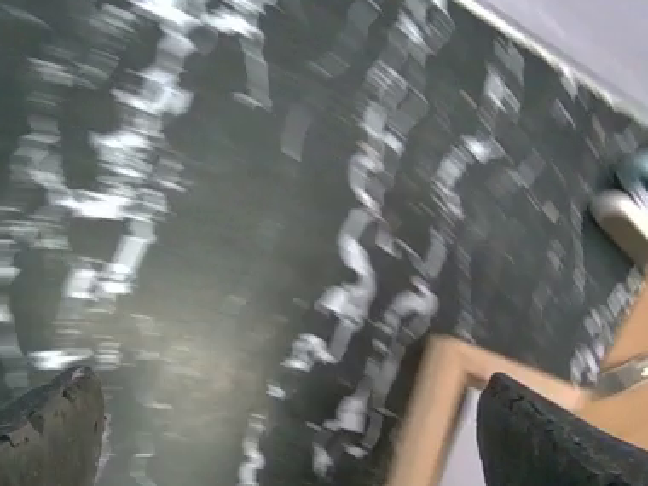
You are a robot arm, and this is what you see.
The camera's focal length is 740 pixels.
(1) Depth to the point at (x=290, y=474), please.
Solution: The range from the camera to the point at (x=290, y=474) is 0.384 meters.
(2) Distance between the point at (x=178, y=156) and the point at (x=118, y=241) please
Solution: The direct distance between the point at (x=178, y=156) and the point at (x=118, y=241) works out to 0.055 meters.
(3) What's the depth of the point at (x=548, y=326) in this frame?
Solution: The z-distance from the camera to the point at (x=548, y=326) is 0.456 meters.
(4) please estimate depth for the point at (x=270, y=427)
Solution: Relative to the camera, the point at (x=270, y=427) sits at a depth of 0.383 meters.
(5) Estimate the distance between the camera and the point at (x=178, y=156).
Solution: As far as I can tell, the point at (x=178, y=156) is 0.385 meters from the camera.
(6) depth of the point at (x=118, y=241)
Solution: From the viewpoint of this photo, the point at (x=118, y=241) is 0.368 meters away.
